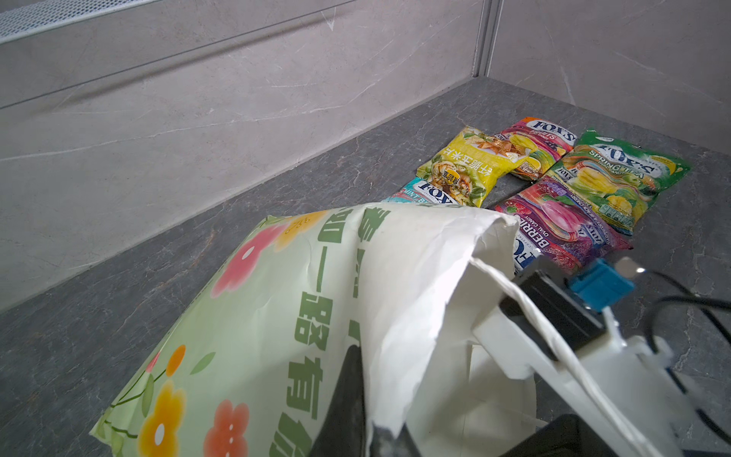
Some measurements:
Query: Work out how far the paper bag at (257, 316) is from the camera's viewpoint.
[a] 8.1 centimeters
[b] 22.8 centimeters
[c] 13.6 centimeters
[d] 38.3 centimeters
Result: [c] 13.6 centimeters
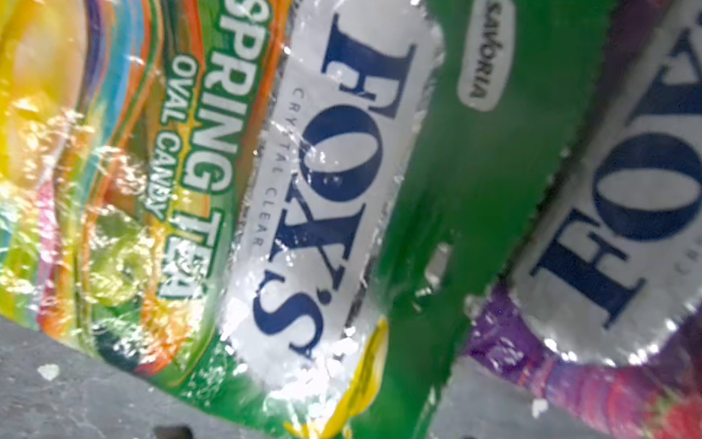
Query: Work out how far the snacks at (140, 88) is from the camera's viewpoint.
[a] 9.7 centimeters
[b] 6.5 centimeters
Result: [a] 9.7 centimeters
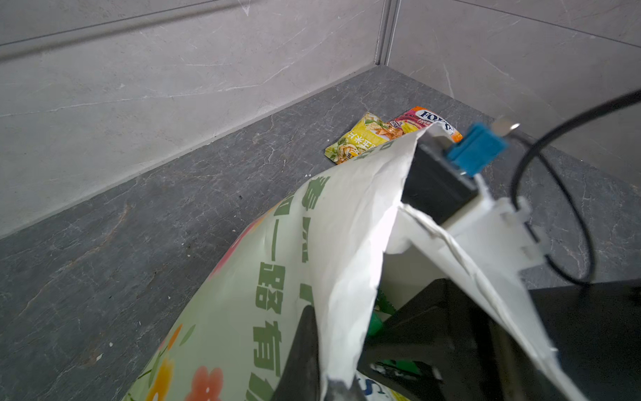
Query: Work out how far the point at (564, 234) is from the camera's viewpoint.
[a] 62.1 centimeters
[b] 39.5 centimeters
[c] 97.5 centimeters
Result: [b] 39.5 centimeters
